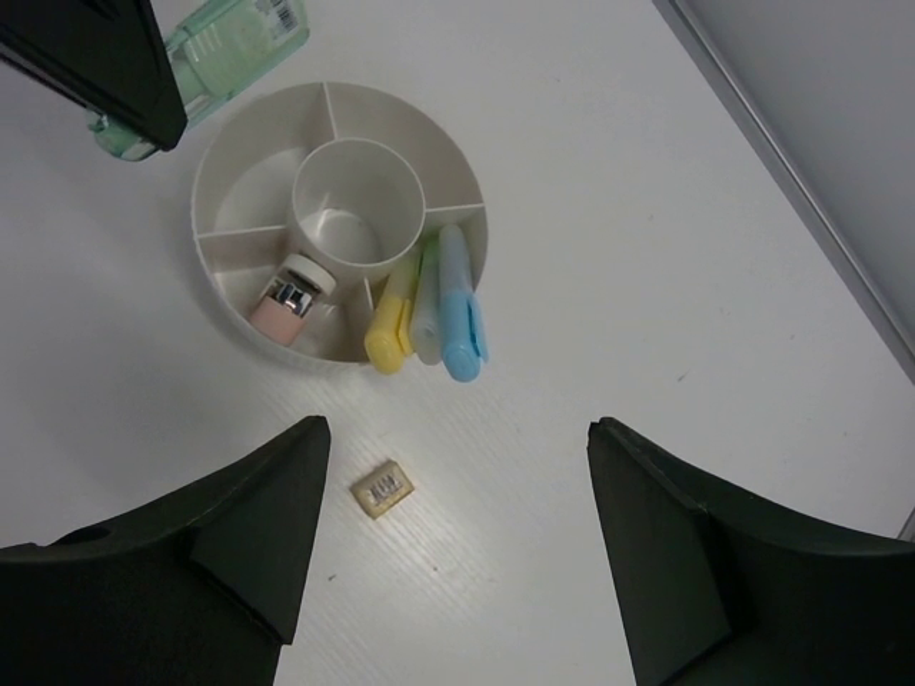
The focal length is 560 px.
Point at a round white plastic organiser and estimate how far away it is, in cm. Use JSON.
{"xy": [252, 160], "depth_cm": 31.4}
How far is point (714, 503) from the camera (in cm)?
8.7
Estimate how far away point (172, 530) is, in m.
0.075
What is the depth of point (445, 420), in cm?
38.1
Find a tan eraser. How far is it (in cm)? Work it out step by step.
Pixel: (386, 486)
Endpoints: (360, 505), (404, 473)
Span in pixels = √((404 − 360)² + (505 − 473)²) = 54 px
True span ≈ 3.3 cm
Distance = focal length × true span ÷ span in pixels = 560 × 3.3 ÷ 54 = 34.2 cm
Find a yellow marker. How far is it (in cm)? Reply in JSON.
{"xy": [389, 346], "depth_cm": 24.9}
